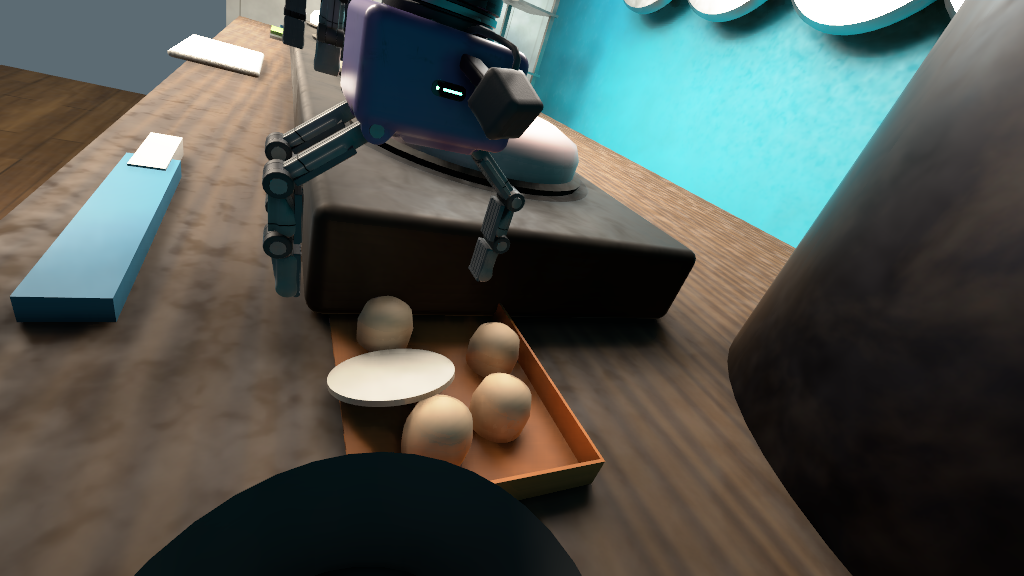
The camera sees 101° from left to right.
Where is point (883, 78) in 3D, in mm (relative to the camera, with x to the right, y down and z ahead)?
(1458, -822, 1681)

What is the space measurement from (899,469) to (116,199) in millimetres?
831

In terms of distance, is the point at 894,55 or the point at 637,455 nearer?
the point at 637,455

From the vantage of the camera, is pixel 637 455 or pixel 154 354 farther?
pixel 637 455

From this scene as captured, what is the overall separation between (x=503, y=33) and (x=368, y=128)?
3687 mm

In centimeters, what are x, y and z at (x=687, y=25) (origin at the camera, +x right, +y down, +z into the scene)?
(102.8, -153.7, 250.8)

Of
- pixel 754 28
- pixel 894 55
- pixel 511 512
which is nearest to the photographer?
pixel 511 512

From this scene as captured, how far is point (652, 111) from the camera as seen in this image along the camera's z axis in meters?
2.712

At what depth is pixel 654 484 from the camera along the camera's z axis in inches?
15.89

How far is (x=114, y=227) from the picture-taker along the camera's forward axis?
44.5 centimetres

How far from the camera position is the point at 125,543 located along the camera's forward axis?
24.3cm

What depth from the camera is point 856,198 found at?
0.499m

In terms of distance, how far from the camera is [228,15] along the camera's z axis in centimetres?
294.7

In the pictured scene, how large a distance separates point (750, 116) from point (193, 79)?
2295mm

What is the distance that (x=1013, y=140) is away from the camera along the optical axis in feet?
1.120

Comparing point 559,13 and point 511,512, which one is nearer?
point 511,512

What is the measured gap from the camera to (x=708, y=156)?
2.346m

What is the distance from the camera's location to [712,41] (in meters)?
2.357

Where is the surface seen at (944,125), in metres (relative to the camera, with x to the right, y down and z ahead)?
(0.411, -0.154, 0.407)

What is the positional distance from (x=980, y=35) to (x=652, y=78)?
2.598m

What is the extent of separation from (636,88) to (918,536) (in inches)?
116.87

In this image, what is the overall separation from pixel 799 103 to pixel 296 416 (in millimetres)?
2377

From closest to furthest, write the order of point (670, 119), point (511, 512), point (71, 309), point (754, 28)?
1. point (511, 512)
2. point (71, 309)
3. point (754, 28)
4. point (670, 119)
